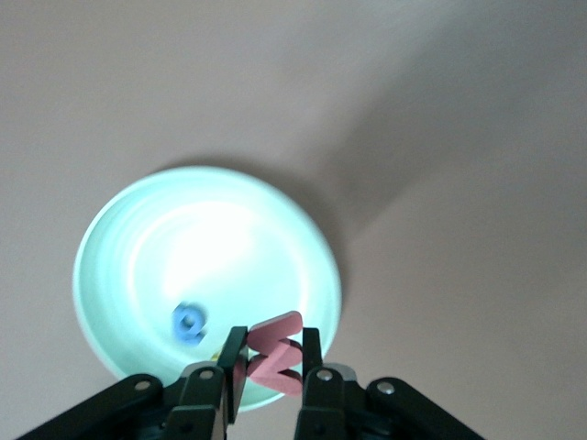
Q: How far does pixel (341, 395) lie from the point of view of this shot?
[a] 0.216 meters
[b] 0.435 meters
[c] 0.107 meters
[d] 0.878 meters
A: [c] 0.107 meters
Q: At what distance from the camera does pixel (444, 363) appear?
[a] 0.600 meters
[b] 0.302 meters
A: [b] 0.302 meters
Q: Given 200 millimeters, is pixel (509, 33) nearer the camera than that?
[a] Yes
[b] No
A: [b] No
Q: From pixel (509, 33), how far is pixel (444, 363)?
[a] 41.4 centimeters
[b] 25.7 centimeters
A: [b] 25.7 centimeters
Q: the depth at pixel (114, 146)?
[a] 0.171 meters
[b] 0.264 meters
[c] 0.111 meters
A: [b] 0.264 meters
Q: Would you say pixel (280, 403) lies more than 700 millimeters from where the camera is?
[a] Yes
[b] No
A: [b] No
